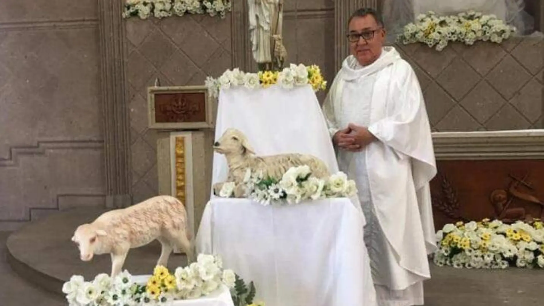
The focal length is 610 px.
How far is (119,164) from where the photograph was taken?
21.4ft

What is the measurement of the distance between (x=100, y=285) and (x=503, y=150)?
3.44 metres

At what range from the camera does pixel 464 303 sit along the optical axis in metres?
3.68

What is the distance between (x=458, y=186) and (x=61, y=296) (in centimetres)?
303

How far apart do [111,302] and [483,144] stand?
11.0ft

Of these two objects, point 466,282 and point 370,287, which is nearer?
point 370,287

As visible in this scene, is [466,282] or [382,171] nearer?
[382,171]

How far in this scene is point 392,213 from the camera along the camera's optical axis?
10.6 ft

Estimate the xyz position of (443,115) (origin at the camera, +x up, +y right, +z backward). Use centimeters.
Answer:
(36, 163, -581)

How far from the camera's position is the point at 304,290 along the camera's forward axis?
2762 millimetres

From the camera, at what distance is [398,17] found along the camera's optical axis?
20.3ft

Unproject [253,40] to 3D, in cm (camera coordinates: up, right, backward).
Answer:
(60, -10, -328)

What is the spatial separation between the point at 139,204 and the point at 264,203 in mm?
544

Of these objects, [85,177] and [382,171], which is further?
[85,177]

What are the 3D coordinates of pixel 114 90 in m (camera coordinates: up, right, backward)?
(0.66, -1.66, -6.46)

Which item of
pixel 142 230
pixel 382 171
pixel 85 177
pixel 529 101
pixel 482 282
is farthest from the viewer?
pixel 85 177

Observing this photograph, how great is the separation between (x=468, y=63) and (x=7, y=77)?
15.7 ft

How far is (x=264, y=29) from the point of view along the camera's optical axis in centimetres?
321

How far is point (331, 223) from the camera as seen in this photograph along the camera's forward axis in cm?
270

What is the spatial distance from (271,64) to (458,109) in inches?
121

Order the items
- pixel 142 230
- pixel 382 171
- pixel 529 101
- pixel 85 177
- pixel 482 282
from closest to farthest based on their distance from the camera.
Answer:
pixel 142 230, pixel 382 171, pixel 482 282, pixel 529 101, pixel 85 177

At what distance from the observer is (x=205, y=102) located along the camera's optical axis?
172 inches

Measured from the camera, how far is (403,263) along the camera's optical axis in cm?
327
